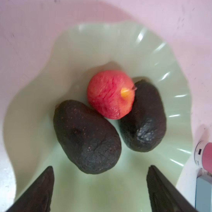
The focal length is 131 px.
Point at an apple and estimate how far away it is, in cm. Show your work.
Pixel: (110, 94)
Endpoints: (87, 87), (133, 99)
Apparent size = sqrt((133 - 87)^2 + (99 - 87)^2) = 48 px
Actual size ≈ 5.7 cm
Depth = focal length * actual size / apparent size = 131 * 5.7 / 48 = 15.6 cm
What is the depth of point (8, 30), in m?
0.139
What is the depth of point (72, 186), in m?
0.150
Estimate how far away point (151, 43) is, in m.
0.152
